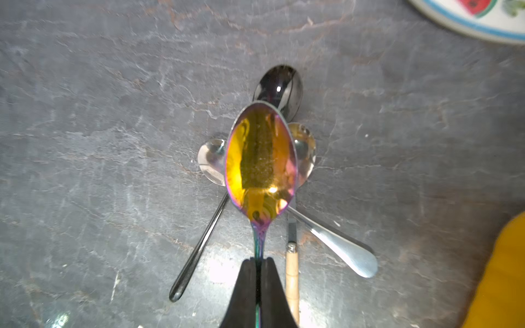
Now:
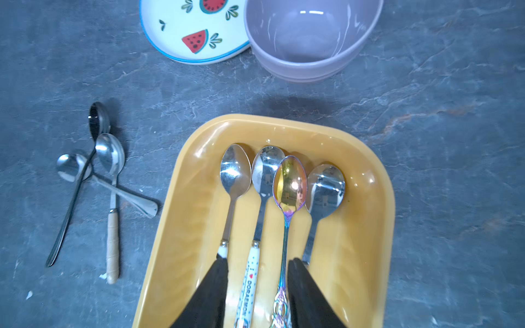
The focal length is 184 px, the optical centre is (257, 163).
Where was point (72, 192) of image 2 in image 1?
[213, 199]
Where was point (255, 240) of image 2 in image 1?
out of view
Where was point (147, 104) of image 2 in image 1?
[353, 85]
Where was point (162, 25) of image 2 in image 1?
out of view
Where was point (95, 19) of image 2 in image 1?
out of view
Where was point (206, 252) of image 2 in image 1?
out of view
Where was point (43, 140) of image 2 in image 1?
[158, 103]
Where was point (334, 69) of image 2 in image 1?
out of view
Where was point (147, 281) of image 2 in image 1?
out of view
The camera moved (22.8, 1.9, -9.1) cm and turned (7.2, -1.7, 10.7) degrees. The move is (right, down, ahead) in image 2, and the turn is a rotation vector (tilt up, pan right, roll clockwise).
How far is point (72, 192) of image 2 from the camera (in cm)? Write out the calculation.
In image 1: (213, 199)
Lens distortion: small
Without the rotation = (213, 199) rotated by (-7.2, 1.7, -10.7) degrees = (227, 231)
Parallax in x = 227 − 72 = 155 px
Pixels from centre = 227 − 257 = -30 px
Depth = (focal length × move right − pixels from centre × move ahead) / parallax = (184 × 22.8 − (-30) × (-9.1)) / 155 = (4195.2 − 273) / 155 = 3922.2 / 155 = 25.3 cm
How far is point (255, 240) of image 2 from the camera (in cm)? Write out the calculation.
In image 1: out of view, so can't triangulate
Estimated depth ≈ 18.6 cm
